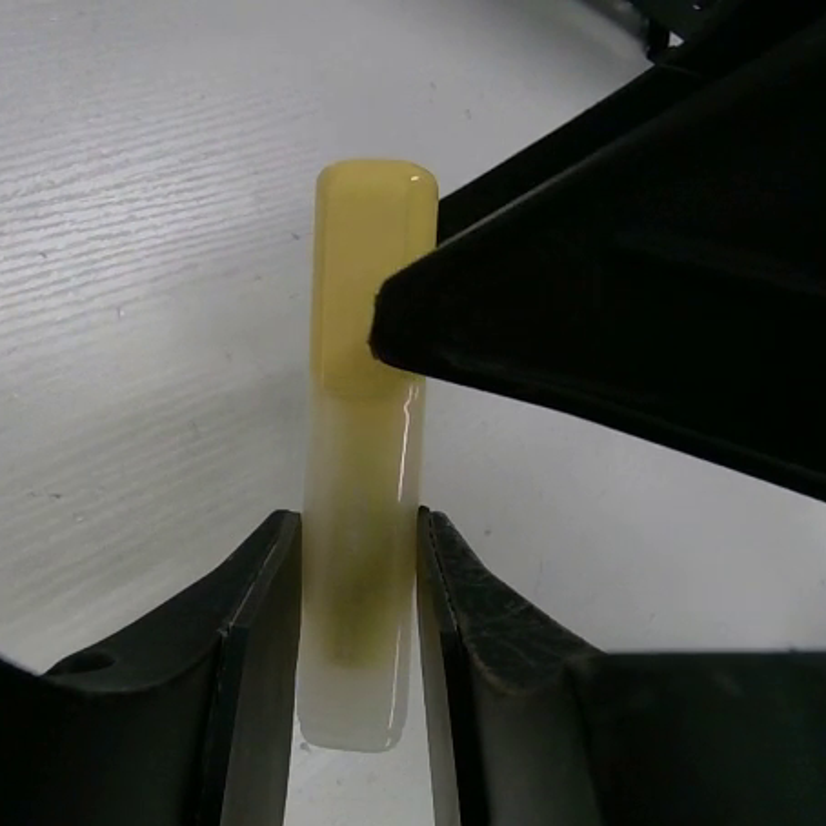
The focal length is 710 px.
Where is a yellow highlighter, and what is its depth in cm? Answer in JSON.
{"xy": [375, 204], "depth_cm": 12.9}
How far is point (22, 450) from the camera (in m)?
0.192
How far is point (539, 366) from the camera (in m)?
0.101
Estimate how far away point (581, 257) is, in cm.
9.6
